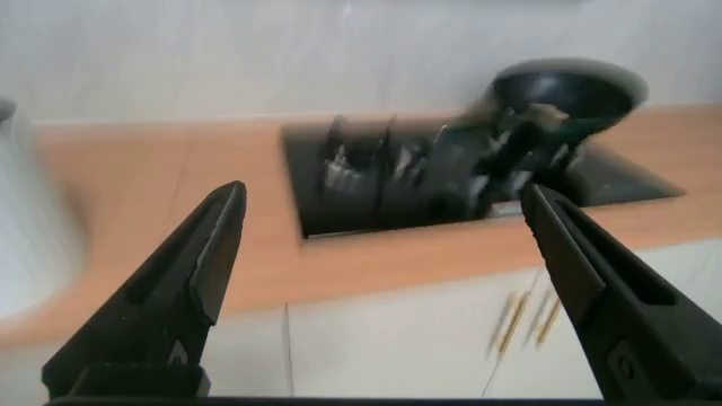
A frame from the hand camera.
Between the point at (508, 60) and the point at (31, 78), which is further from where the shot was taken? the point at (508, 60)
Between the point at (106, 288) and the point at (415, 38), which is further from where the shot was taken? the point at (415, 38)
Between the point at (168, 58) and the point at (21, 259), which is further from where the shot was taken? the point at (168, 58)
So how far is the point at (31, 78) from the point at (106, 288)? 54.7 centimeters
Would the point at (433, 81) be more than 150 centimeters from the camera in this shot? no
